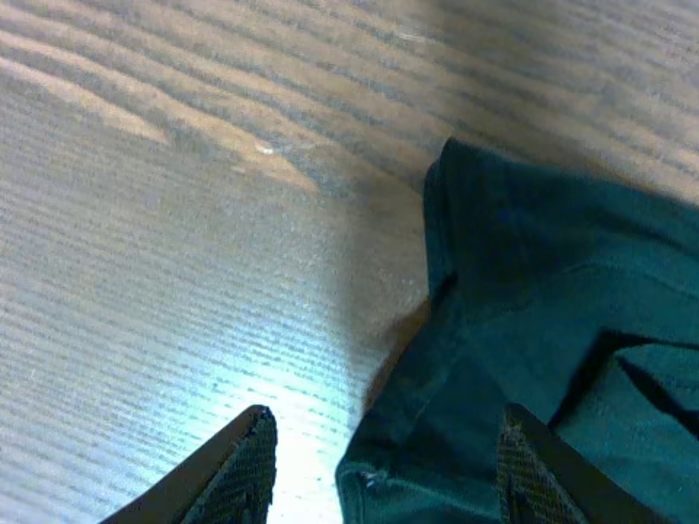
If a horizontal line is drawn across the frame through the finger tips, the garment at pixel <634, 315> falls above it.
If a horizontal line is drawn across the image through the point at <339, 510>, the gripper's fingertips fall above it.
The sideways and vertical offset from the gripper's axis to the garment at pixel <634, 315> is 96 mm to the right and 22 mm down.
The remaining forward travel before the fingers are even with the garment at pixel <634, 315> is 78 mm.
